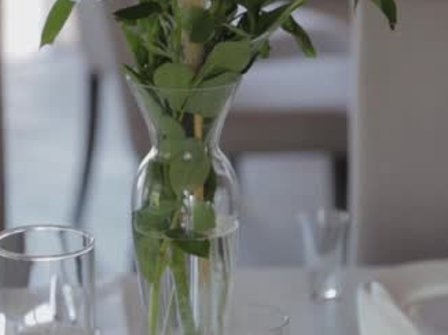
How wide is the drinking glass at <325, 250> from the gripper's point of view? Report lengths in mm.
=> 39 millimetres, roughly.
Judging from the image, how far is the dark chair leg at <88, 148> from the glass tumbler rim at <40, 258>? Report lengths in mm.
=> That's roughly 2191 millimetres.
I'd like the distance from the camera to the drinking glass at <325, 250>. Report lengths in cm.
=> The drinking glass at <325, 250> sits about 193.3 centimetres away.
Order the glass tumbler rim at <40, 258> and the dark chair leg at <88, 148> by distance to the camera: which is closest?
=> The glass tumbler rim is the nearer one.
